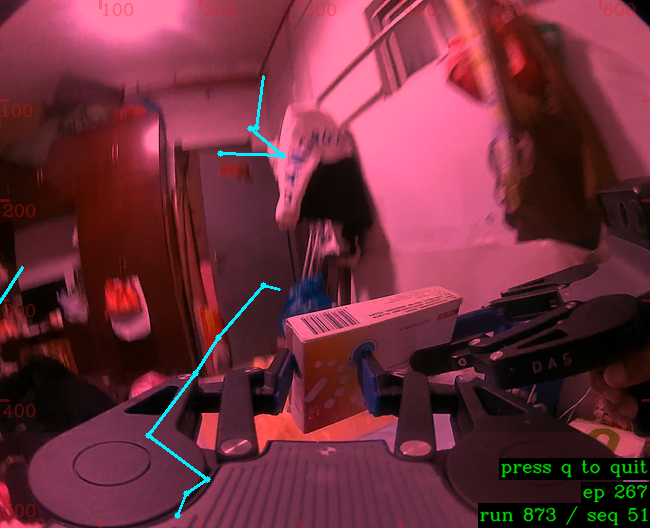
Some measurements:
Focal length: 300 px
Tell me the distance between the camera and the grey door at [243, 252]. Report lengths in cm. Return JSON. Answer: {"answer_cm": 261}
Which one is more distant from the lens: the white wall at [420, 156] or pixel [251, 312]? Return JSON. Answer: {"answer": "pixel [251, 312]"}
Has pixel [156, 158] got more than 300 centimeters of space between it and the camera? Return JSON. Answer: {"answer": false}
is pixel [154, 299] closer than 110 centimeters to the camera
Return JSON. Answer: {"answer": false}
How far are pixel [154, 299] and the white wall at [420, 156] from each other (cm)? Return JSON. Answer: {"answer_cm": 205}
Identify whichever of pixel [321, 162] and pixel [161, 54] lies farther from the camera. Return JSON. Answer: {"answer": "pixel [161, 54]"}
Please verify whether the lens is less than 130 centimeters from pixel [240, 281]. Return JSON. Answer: {"answer": false}
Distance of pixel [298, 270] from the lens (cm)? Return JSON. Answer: {"answer_cm": 282}
